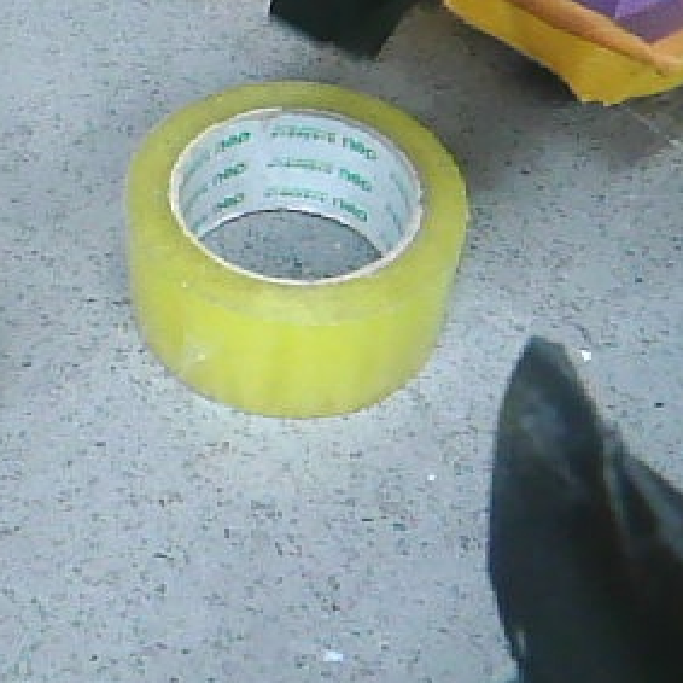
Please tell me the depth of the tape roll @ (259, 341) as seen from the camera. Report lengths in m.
0.350 meters
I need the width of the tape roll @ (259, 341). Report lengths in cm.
10.2 centimeters
